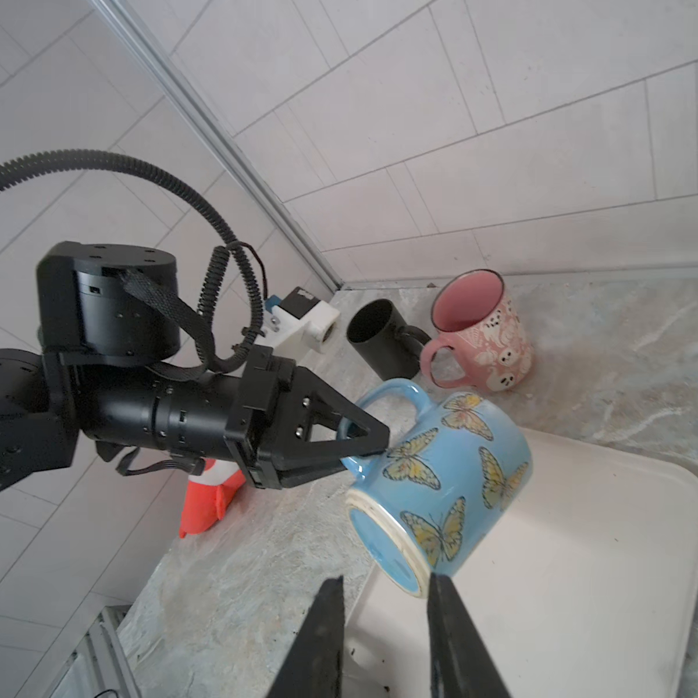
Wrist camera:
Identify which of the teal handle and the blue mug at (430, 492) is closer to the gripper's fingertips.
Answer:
blue mug
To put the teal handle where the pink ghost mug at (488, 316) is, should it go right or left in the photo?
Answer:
right
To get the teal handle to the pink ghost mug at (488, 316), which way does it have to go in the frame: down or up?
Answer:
up
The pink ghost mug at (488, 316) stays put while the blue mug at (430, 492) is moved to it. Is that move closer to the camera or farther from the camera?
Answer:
farther
